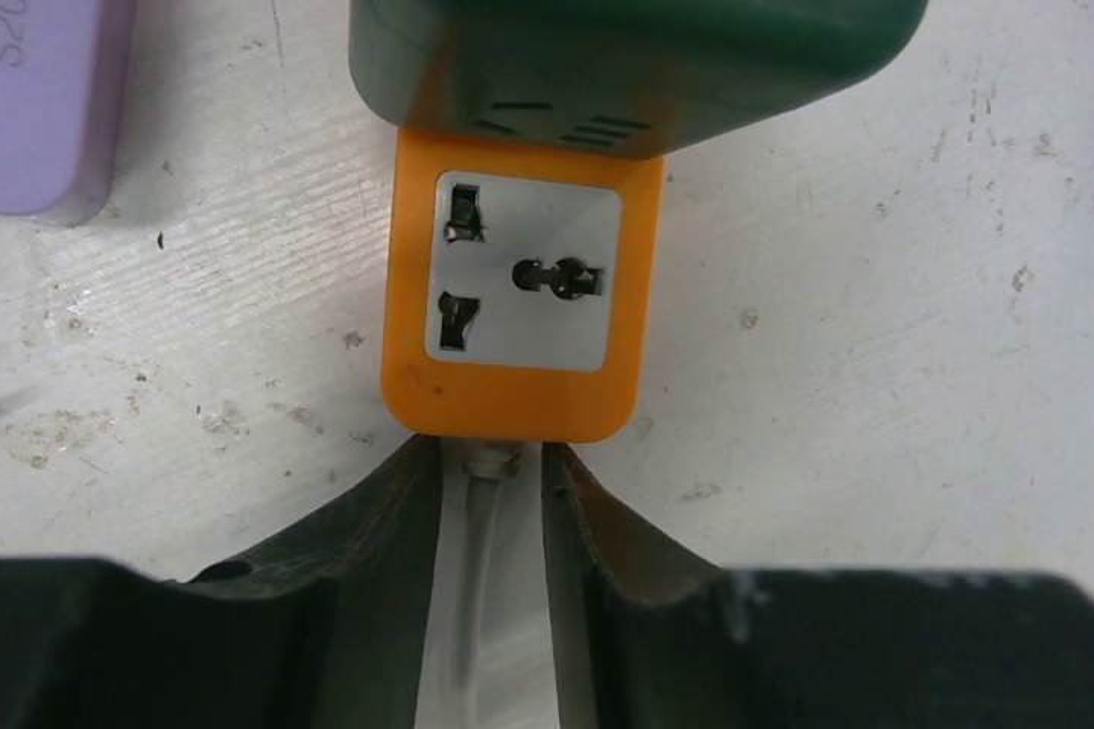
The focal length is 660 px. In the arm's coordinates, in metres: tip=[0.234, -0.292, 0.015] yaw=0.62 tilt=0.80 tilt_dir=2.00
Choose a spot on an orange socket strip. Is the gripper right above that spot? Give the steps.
Orange socket strip: at (452, 398)
Spot straight below the gripper: (490, 447)
Gap right in the picture ≈ -0.010 m
Gap up in the picture ≈ 0.015 m
Picture right, in the arm's axes = (cos(yaw), sin(yaw)) = (cos(0.62), sin(0.62)) = (0.814, 0.581)
Picture up, in the arm's axes = (-sin(yaw), cos(yaw)) = (-0.581, 0.814)
Move = gap right × picture right + gap up × picture up = -0.010 × (0.814, 0.581) + 0.015 × (-0.581, 0.814) = (-0.017, 0.006) m
Target = tip + move = (0.234, -0.292) + (-0.017, 0.006) = (0.217, -0.286) m
Length of the move = √((-0.017)² + 0.006²) = 0.018 m
Lined up (within 0.02 m)? 0.018 < 0.02, so yes
